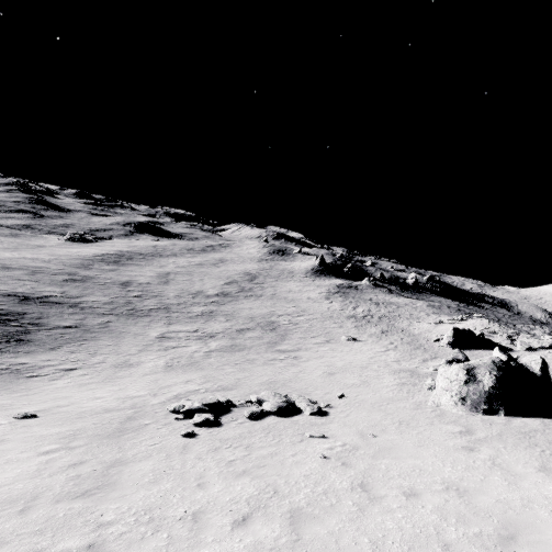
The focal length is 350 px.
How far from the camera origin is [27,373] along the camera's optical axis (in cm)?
2067

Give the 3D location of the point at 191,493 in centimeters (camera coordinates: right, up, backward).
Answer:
(-218, -561, -888)

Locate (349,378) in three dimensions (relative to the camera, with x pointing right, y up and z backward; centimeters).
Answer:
(469, -666, -2275)

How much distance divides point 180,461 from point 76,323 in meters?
27.0

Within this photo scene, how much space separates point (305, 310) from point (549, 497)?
46.2m

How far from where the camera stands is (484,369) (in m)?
16.2

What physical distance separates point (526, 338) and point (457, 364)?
85.2ft

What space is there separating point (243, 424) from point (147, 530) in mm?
6903

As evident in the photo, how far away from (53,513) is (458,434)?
41.6ft

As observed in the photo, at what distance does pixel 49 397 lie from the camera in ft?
57.0

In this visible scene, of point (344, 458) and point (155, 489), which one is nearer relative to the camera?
point (155, 489)

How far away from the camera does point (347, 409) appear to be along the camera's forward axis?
16.0 meters

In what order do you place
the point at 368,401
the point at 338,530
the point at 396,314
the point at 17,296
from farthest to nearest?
1. the point at 396,314
2. the point at 17,296
3. the point at 368,401
4. the point at 338,530

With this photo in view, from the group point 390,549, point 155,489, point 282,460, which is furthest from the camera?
point 282,460

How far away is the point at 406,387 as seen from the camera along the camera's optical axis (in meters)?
20.0

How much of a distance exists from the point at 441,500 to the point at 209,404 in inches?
389

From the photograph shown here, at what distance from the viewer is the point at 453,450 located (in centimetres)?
1130

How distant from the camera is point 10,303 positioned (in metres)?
33.0

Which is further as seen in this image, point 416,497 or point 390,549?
point 416,497

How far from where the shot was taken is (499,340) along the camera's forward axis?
3713 cm

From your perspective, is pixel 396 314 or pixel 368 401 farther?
pixel 396 314

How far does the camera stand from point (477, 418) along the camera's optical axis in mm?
14576

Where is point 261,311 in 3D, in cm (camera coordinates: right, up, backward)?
(-219, -540, -5181)
